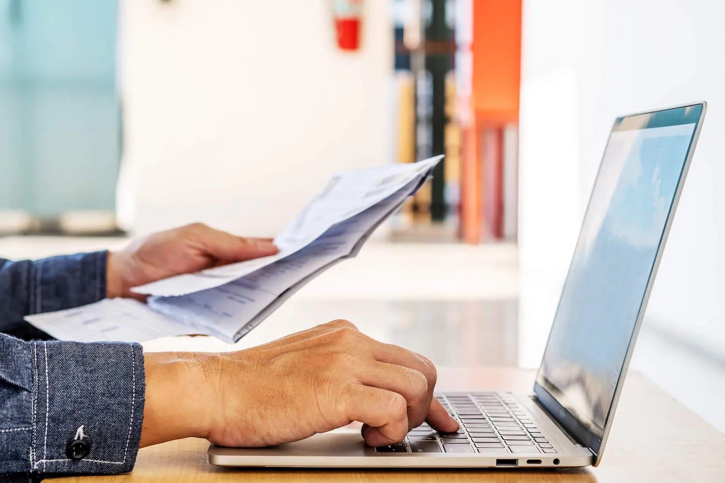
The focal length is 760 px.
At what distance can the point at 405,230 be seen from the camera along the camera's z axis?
5059mm

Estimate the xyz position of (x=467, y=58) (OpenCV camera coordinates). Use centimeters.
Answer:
(51, -89, 368)

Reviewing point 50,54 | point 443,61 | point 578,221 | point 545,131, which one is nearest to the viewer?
point 578,221

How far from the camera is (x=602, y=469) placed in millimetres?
387

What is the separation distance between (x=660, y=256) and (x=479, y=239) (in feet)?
12.8

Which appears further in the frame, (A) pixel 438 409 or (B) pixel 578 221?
(B) pixel 578 221

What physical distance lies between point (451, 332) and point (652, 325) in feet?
3.17

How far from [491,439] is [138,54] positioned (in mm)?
4067

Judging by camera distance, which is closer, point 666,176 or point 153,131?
point 666,176

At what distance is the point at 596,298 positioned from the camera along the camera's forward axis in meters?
0.45

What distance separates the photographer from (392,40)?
418 centimetres

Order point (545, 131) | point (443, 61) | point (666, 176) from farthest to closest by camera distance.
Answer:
point (443, 61) > point (545, 131) > point (666, 176)

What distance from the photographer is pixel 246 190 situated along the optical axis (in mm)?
4180

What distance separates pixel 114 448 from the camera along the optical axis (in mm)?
372

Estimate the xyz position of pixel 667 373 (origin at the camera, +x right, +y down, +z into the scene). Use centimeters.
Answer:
(32, 14, 80)

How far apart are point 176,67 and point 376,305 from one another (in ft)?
8.27

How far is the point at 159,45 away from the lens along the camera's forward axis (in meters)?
4.09

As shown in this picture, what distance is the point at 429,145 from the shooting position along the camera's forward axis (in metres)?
5.64

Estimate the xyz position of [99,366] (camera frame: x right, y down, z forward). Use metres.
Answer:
(-0.13, 0.06, 0.38)

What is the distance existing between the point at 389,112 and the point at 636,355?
16.1ft

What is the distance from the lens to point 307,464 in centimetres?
37

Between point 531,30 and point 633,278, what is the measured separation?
7.98ft

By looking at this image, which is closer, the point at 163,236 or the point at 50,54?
the point at 163,236
